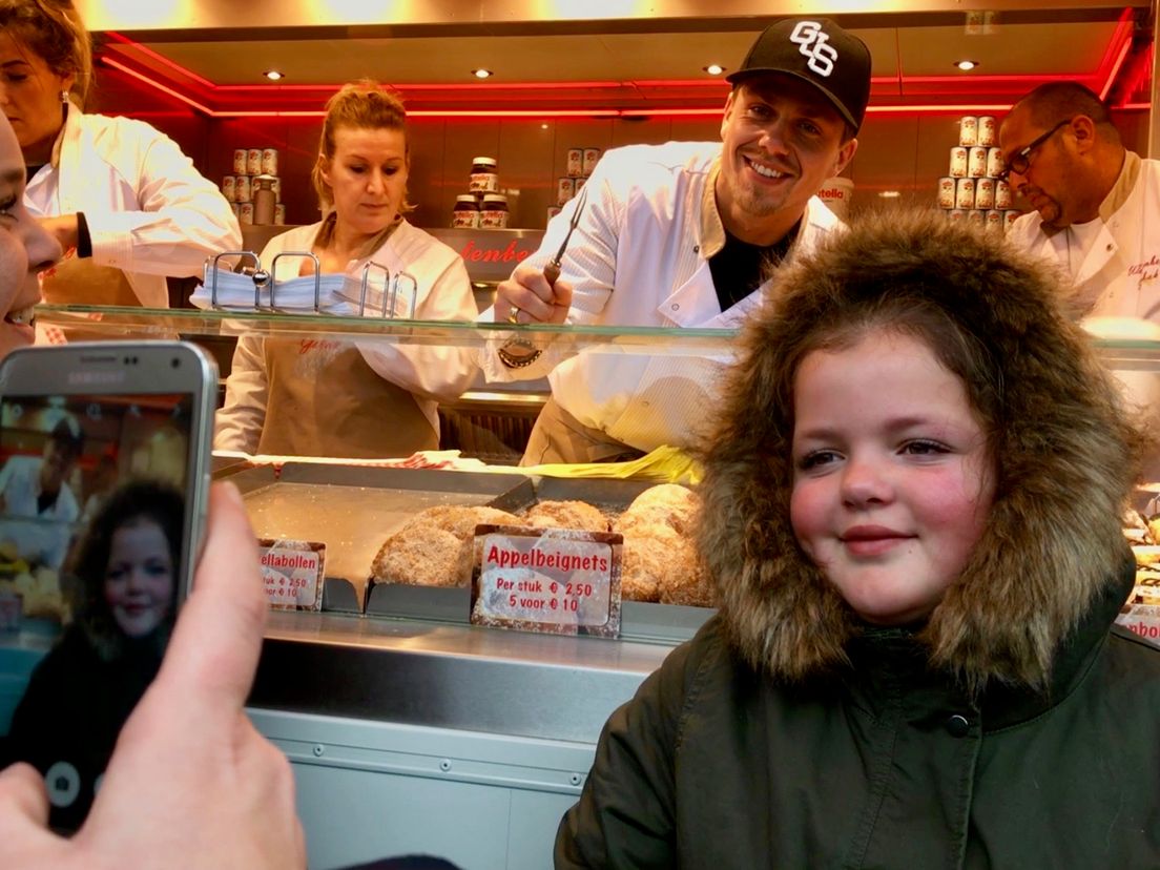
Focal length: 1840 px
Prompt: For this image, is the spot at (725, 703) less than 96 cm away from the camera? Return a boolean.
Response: false

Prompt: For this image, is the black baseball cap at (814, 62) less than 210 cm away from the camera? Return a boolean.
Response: false

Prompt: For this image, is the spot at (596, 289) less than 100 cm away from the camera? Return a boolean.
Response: false

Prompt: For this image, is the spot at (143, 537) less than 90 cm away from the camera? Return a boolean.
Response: false

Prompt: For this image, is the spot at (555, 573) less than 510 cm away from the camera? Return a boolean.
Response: true

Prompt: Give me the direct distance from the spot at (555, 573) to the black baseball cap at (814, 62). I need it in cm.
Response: 108.7

